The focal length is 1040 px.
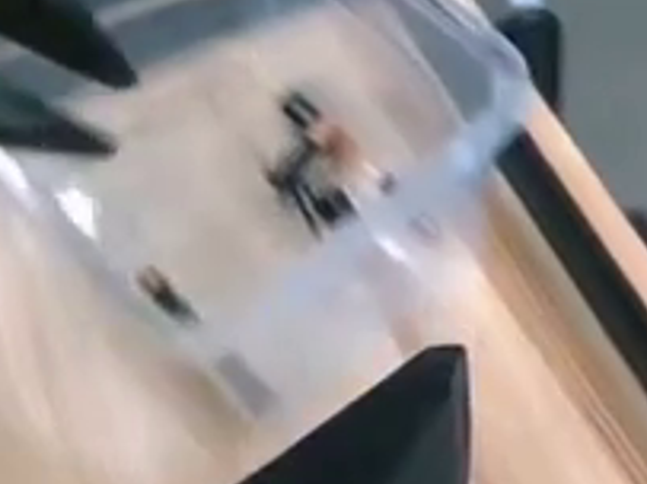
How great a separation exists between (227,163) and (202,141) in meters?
0.02

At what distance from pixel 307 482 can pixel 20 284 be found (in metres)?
0.52

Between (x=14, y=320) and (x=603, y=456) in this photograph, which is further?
(x=14, y=320)

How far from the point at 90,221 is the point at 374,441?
0.52 metres

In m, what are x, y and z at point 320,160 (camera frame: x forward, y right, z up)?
(0.593, 0.001, 0.045)

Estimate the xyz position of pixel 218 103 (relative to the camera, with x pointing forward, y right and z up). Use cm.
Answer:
(62.5, -5.7, 8.0)

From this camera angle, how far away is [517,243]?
547mm

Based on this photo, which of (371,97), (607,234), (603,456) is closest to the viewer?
(603,456)

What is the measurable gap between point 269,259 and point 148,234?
0.220ft

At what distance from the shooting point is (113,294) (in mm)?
566

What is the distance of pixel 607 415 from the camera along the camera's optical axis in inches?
19.27

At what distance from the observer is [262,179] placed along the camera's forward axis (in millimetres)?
591

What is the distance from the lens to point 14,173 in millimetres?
617

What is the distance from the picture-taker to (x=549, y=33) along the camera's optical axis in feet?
1.95

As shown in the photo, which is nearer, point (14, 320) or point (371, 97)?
point (14, 320)

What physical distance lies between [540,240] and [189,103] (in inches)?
8.66

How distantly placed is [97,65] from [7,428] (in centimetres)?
21.6

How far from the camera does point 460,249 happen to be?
0.55 m

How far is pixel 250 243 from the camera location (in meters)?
0.57

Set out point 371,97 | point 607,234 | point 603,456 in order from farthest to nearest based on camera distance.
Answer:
point 371,97 → point 607,234 → point 603,456

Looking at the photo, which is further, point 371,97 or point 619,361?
point 371,97

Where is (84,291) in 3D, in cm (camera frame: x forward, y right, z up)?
(57.0, -11.6, -2.5)

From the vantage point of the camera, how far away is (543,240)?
546mm
